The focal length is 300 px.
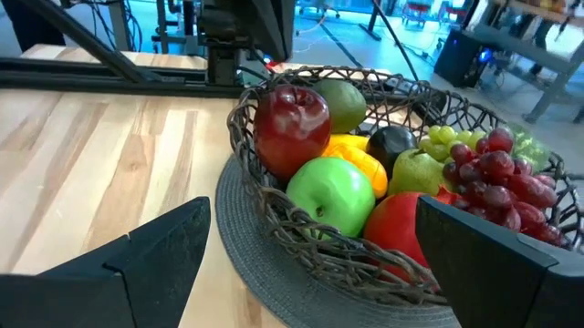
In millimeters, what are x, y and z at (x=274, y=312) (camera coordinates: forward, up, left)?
(239, -122, 13)

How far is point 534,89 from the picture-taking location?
10.031 feet

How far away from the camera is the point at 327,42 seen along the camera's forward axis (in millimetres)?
3477

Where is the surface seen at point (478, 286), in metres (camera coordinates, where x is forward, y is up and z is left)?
(0.075, -0.032, -0.048)

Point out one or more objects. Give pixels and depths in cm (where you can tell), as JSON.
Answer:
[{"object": "round grey mat", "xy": [239, 260], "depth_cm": 27.2}, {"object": "table", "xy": [208, 264]}]

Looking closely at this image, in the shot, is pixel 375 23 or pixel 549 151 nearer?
pixel 549 151

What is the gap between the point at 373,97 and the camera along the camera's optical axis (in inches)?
20.48

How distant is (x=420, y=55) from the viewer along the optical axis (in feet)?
11.487

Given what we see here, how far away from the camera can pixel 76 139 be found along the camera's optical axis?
0.376 meters

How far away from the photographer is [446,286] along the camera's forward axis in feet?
0.289

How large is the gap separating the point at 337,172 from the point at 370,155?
0.101 metres

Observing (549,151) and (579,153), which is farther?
(579,153)

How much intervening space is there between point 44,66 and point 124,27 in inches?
40.87

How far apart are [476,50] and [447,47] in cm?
32.2

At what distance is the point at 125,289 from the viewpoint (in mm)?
61

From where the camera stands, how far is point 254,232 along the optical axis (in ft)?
0.974

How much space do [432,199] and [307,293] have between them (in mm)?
187

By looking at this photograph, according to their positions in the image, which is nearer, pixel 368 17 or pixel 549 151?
pixel 549 151
